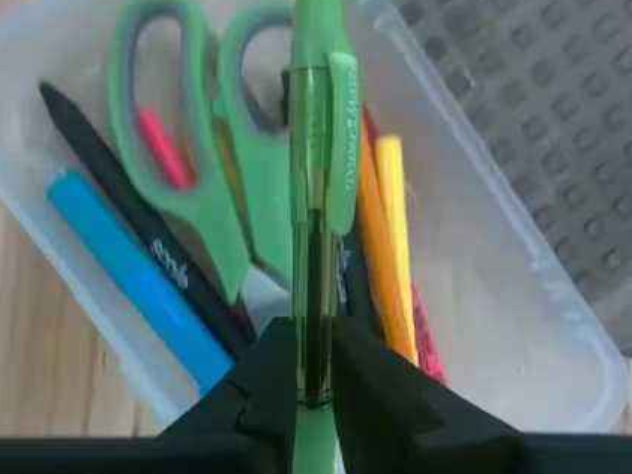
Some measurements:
how much farther the blue pen located at column 128, row 266 is than the spot at pixel column 580, row 465	11 centimeters.
the green pen located at column 319, row 147 z-depth	10 centimeters.
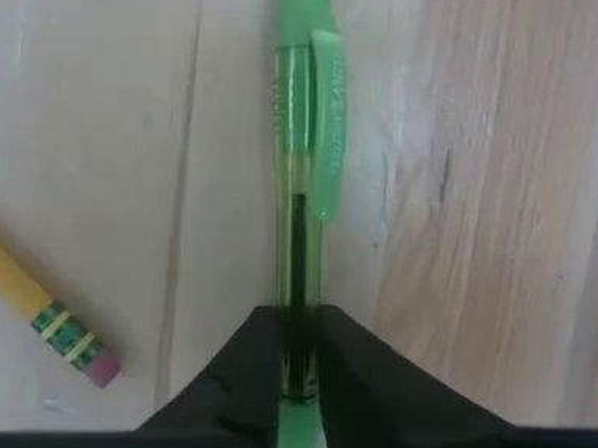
the spot at pixel column 317, row 248 z-depth	10 centimeters.
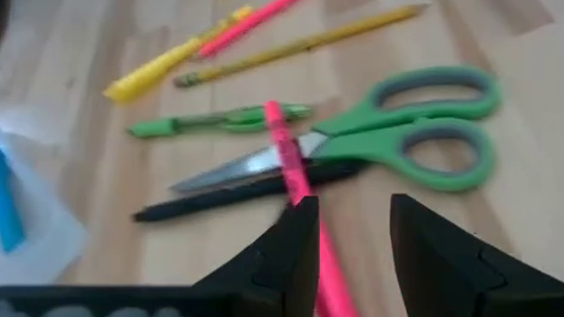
the green pen located at column 212, row 123 z-depth	26 centimeters.
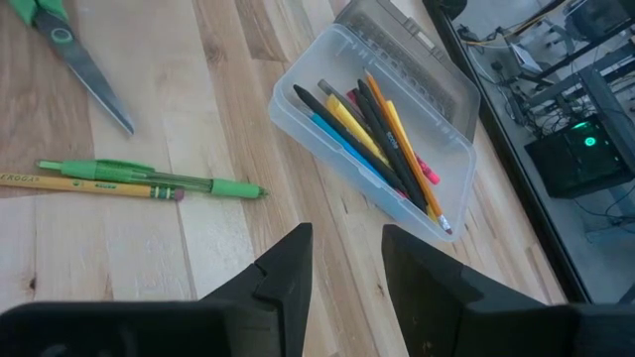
the green pen located at column 149, row 177 z-depth	21 centimeters.
